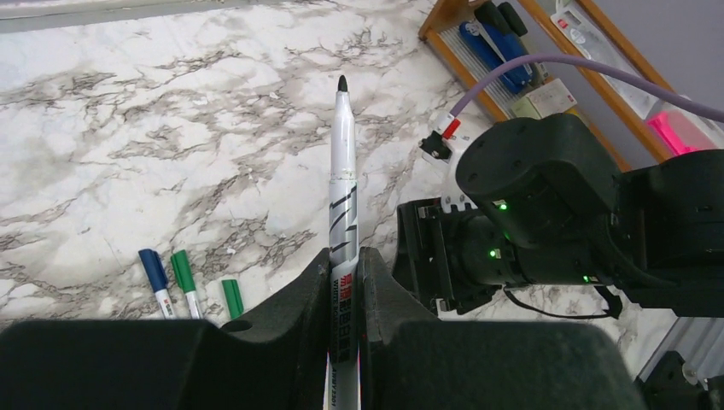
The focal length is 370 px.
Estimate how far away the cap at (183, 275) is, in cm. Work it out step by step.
Actual size ≈ 3.9 cm
Edge pixels: (177, 252), (188, 291)
Size in pixels = √((188 - 177)² + (291 - 252)²) = 41 px
Distance = focal length × actual size / size in pixels = 370 × 3.9 / 41 = 35.2 cm
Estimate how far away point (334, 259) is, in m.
0.124
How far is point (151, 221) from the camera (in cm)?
35.6
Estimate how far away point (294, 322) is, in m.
0.075
